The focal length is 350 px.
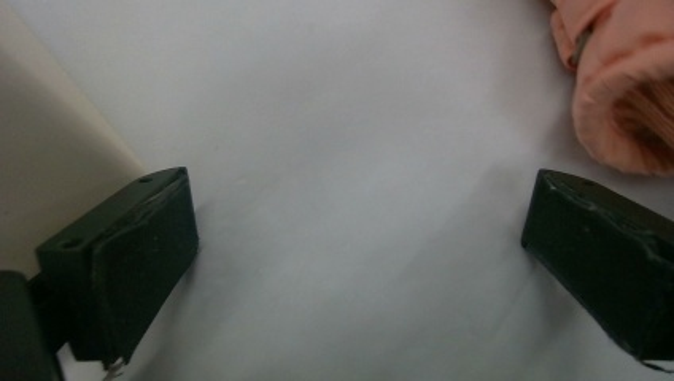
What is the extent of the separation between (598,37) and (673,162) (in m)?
0.046

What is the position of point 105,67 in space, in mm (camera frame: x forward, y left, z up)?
(117, 79, 42)

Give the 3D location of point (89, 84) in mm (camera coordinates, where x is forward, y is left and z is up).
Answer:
(114, 82, 35)

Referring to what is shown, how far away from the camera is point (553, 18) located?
12.5cm

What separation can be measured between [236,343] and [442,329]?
53mm

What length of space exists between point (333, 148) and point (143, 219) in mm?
59

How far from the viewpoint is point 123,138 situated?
106mm

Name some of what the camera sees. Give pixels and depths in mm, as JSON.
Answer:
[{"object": "open cuff", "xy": [628, 119], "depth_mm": 107}]

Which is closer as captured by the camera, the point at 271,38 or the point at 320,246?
the point at 320,246

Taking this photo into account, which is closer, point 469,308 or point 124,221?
point 124,221

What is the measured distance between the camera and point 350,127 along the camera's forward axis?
111 millimetres

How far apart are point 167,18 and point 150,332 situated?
0.109m

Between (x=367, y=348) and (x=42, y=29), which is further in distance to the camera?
(x=42, y=29)

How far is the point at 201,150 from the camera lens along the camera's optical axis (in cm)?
10.6

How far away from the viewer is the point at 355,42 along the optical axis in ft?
0.410

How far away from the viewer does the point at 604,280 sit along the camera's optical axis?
6.7cm

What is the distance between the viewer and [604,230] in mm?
66

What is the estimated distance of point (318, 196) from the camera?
4.01 inches
